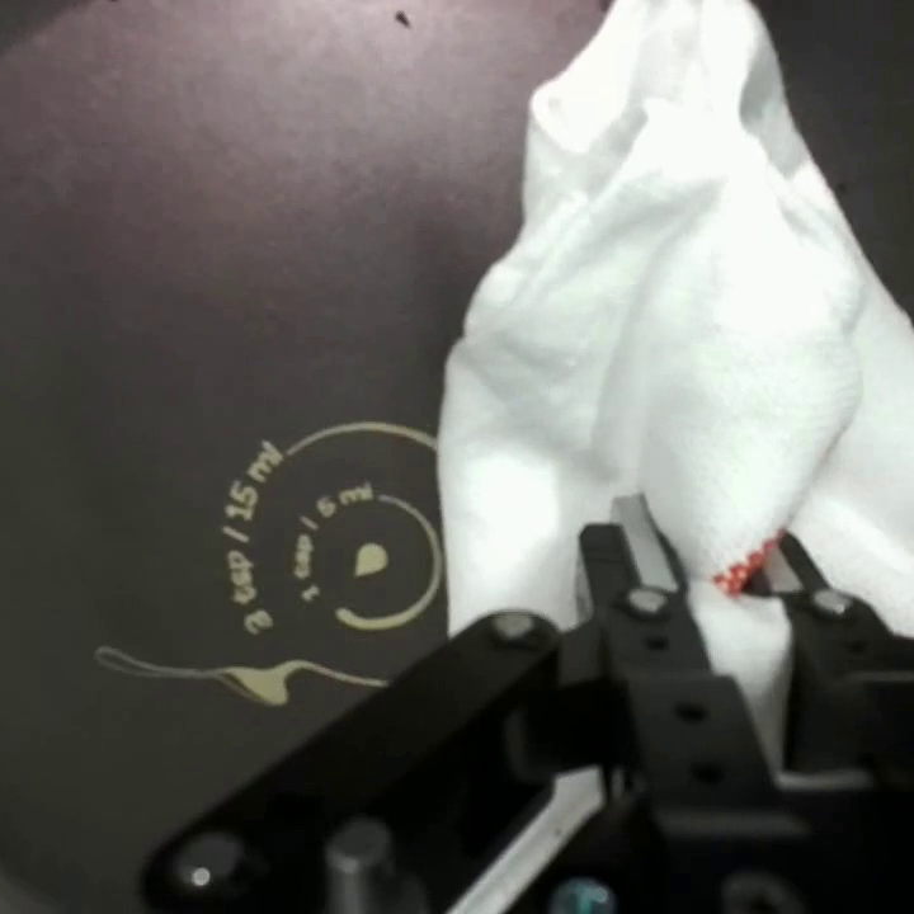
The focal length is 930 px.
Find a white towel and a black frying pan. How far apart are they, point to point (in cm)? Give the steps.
White towel: pixel (691, 366), depth ~ 14.1 cm
Black frying pan: pixel (104, 230), depth ~ 18.2 cm
Gap across the image ~ 11.1 cm
Depth gap = 18.2 - 14.1 = 4.1 cm
Total distance = sqrt(gap across the image**2 + depth gap**2) = sqrt(11.1**2 + 4.1**2) = 11.8 cm
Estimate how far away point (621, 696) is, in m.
0.11
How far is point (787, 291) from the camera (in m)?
0.14
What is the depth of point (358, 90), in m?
0.17
